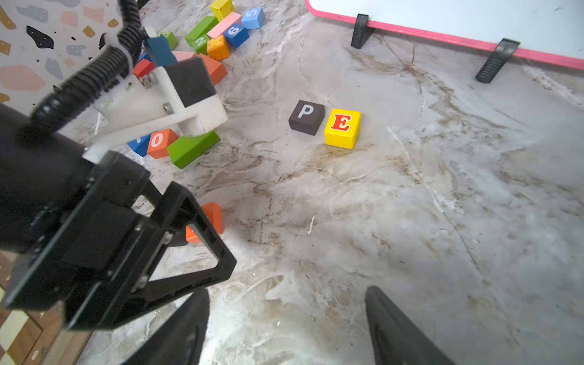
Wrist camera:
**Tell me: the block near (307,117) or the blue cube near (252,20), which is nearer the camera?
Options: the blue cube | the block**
the block

